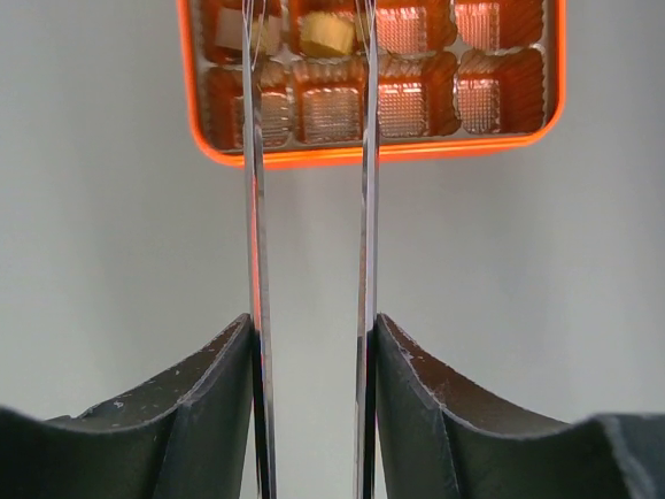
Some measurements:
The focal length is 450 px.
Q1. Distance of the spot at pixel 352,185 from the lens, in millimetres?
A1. 279 millimetres

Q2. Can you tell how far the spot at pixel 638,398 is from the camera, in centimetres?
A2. 29.9 centimetres

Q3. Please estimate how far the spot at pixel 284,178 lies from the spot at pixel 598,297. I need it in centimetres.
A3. 21.6 centimetres

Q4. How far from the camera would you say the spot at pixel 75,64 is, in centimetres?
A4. 26.8 centimetres

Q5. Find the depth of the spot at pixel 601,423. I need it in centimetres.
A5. 3.4 centimetres

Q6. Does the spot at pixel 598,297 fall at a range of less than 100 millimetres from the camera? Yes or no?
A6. no

